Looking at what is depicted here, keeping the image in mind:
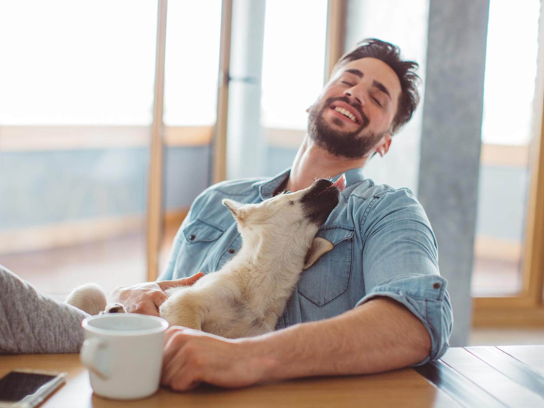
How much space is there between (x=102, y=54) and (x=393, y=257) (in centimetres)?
253

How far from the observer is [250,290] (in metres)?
1.37

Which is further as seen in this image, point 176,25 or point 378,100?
point 176,25

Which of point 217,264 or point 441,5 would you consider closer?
point 217,264

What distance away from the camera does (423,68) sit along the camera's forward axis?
2725 mm

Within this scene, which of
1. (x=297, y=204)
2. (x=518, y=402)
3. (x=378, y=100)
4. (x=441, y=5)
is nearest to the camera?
(x=518, y=402)

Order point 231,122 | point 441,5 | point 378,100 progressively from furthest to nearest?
point 231,122, point 441,5, point 378,100

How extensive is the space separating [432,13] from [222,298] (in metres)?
1.97

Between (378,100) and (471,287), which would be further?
(471,287)

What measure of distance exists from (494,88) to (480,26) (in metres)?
0.74

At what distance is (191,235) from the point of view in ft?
5.61

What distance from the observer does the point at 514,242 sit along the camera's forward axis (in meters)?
3.61

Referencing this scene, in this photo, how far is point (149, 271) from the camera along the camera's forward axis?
10.6 feet

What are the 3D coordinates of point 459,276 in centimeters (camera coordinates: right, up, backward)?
(95, -37, -291)

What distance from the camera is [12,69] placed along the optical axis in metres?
3.07

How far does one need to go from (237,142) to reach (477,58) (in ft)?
4.38

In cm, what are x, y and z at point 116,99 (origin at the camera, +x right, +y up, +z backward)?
(-86, 58, -321)

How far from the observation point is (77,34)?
3.12 meters

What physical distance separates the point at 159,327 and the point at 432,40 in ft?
7.70

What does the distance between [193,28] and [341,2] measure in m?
0.87

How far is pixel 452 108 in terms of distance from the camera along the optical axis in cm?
279

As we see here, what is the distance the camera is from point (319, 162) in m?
1.80

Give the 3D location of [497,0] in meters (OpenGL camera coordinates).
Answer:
(1.30, 1.17, -3.29)
